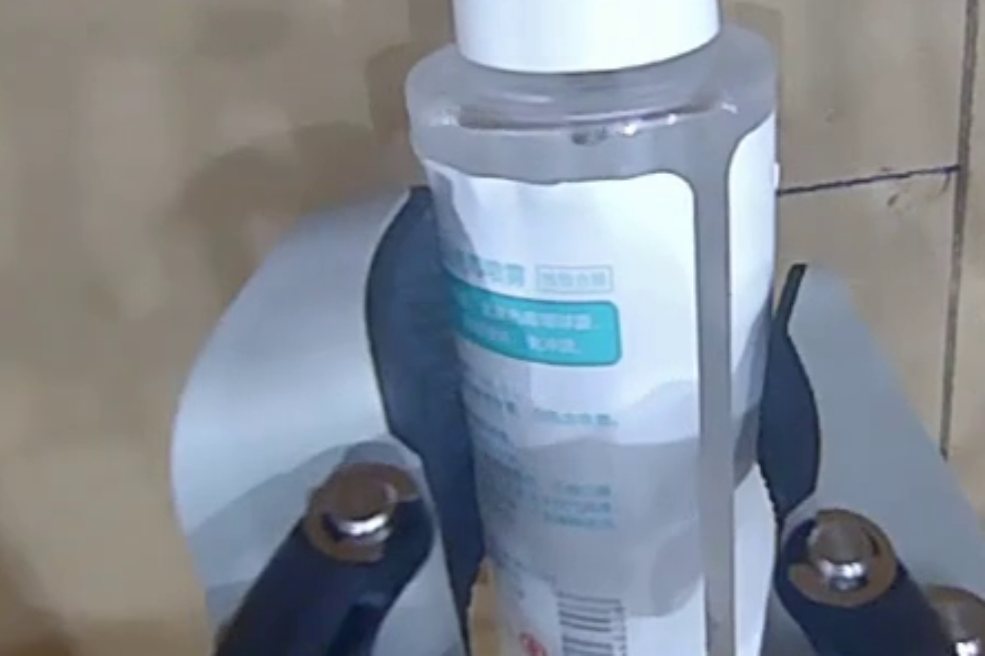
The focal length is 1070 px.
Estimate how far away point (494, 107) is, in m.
0.104
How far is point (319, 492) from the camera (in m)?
0.097
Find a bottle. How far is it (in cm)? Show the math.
Position in the image: (592, 136)
Edge pixels: (414, 137), (772, 137)
Apparent span = 772 - 414 = 358 px
True span ≈ 3.6 cm
Distance from the camera = focal length · true span / apparent span = 1070 · 3.6 / 358 = 10.8 cm
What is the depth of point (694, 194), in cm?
10.5
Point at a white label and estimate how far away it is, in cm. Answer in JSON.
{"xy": [572, 283], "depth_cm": 10.7}
